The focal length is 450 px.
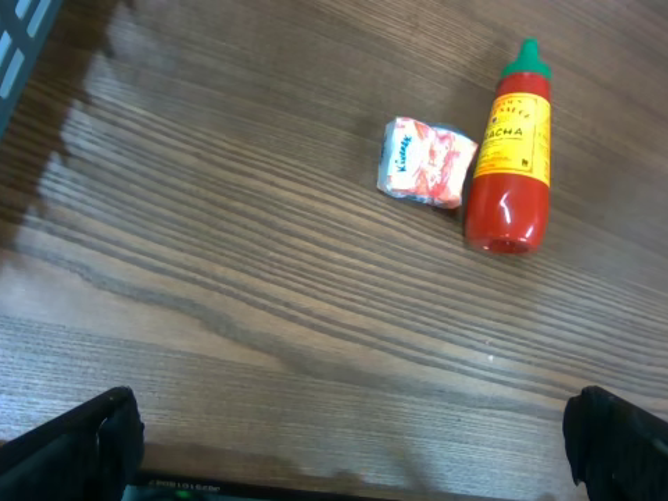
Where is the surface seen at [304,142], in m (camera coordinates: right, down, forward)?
(-0.022, -0.080, 0.338)

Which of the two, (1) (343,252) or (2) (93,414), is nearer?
(2) (93,414)

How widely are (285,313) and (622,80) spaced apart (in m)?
0.39

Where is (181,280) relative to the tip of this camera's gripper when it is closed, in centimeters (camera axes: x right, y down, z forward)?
(-10.8, -1.3, 22.1)

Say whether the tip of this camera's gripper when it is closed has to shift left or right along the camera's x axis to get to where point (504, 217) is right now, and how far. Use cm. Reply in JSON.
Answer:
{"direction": "right", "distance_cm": 12.2}

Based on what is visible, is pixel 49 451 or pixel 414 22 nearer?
pixel 49 451

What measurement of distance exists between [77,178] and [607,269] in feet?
1.46

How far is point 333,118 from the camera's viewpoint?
34.4 cm

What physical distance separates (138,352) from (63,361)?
0.04 meters

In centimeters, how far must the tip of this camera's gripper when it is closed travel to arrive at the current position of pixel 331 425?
26.7

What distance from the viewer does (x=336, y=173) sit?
1.130ft

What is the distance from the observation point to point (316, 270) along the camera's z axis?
1.116 feet

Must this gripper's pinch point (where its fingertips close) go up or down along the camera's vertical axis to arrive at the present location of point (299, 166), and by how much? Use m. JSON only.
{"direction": "up", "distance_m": 0.096}

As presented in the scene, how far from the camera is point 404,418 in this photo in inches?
14.10

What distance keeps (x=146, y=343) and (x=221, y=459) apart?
0.324 feet

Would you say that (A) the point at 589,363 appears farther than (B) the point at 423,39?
Yes

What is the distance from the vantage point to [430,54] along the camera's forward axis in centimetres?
36.7

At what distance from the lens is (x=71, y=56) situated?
0.30 meters

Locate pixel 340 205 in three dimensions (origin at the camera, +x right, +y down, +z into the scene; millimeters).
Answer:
(5, -34, 345)

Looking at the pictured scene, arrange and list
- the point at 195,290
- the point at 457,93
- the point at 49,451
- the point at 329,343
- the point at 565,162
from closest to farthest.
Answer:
the point at 49,451
the point at 195,290
the point at 329,343
the point at 457,93
the point at 565,162

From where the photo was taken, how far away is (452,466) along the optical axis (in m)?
0.37

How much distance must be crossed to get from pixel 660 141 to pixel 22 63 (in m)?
0.53

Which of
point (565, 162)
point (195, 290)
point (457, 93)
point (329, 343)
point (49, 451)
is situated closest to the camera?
point (49, 451)

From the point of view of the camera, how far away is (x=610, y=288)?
0.41 metres

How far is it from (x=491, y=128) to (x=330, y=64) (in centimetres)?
13.6

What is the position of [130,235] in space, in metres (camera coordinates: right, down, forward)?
(-0.135, -0.010, 0.308)

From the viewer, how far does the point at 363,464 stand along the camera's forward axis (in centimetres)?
34.9
